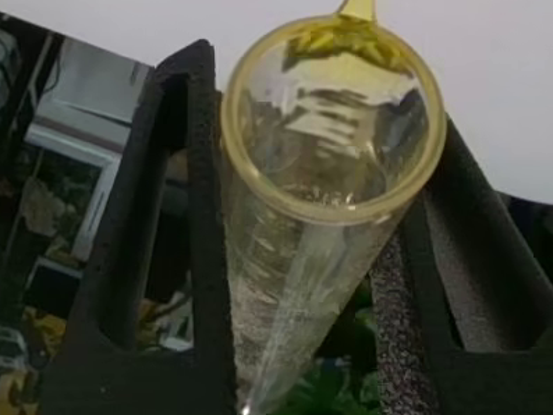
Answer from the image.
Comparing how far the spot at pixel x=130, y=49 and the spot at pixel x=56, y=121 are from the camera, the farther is the spot at pixel x=56, y=121.
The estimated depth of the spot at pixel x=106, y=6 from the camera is 407 mm.
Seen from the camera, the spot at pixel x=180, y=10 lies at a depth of 378 mm.
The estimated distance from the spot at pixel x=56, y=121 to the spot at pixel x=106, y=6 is 2387 mm.
